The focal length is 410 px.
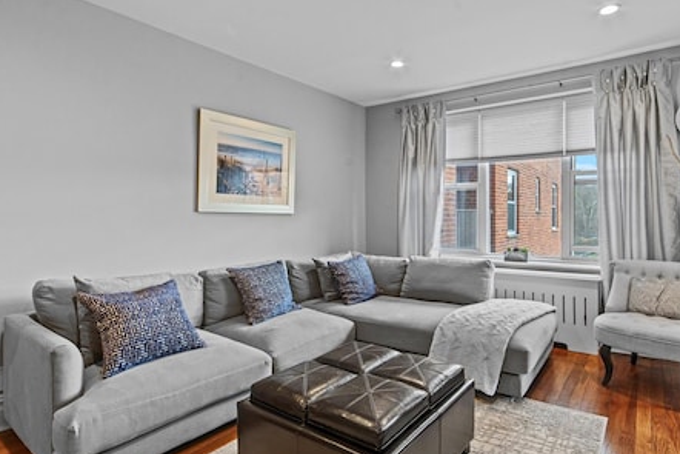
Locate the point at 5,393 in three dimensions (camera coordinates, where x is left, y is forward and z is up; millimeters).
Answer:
(1738, 2493, -877)

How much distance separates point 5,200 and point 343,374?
215cm

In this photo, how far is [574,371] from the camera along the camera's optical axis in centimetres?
292

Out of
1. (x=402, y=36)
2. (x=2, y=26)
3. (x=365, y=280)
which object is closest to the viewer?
(x=2, y=26)

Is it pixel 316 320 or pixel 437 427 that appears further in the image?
pixel 316 320

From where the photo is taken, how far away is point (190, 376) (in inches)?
86.7

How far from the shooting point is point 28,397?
85.1 inches

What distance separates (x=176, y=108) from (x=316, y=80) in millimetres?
1438

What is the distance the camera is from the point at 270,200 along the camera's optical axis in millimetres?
3906

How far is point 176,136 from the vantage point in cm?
328

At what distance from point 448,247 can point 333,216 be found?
1.34 m

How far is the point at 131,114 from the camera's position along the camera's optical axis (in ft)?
10.0

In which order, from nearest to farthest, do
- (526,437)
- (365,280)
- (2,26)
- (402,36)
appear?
1. (526,437)
2. (2,26)
3. (402,36)
4. (365,280)

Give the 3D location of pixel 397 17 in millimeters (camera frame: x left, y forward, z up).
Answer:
(-415, 2729, 1447)

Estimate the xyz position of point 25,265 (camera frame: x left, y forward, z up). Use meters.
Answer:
(1.77, 2.66, -0.21)

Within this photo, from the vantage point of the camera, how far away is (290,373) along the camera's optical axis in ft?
6.49

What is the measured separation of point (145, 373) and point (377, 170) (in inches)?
132

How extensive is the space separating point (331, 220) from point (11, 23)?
114 inches

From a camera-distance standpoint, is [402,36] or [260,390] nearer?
[260,390]

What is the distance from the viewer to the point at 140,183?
310 cm

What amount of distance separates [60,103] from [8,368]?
1527 millimetres

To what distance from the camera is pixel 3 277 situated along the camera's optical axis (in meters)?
2.59
